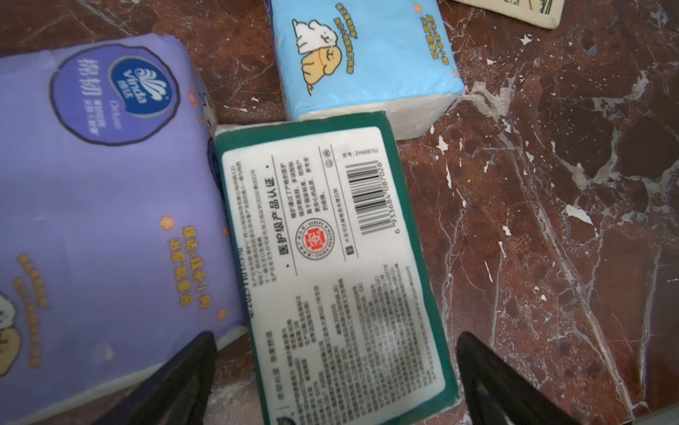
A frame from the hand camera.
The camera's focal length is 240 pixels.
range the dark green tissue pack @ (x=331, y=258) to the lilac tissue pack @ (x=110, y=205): 89 millimetres.
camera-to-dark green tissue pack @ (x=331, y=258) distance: 105 millimetres.
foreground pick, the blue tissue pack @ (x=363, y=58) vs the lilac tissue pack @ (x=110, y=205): The lilac tissue pack.
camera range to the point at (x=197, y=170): 104 millimetres.
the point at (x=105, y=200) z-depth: 92 millimetres.
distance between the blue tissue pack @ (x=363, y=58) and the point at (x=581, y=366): 260 millimetres.
